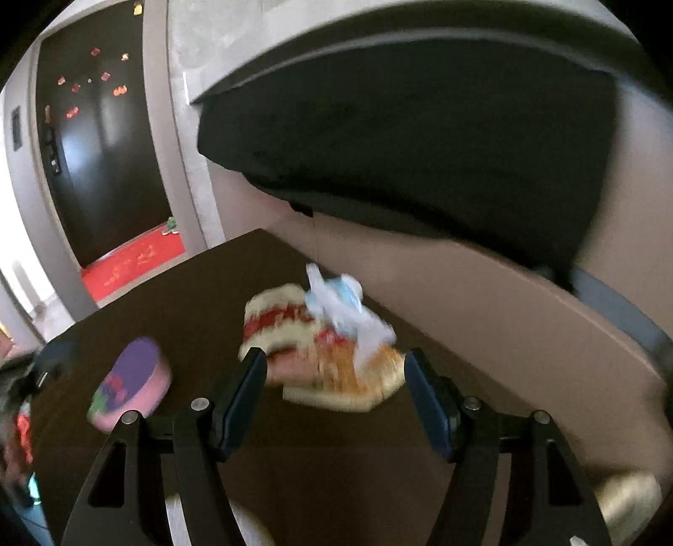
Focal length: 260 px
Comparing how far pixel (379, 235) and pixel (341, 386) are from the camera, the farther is pixel (379, 235).
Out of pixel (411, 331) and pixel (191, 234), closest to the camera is pixel (411, 331).
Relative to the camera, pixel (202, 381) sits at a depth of 213 millimetres.
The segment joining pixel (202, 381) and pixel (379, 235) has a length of 228 millimetres.
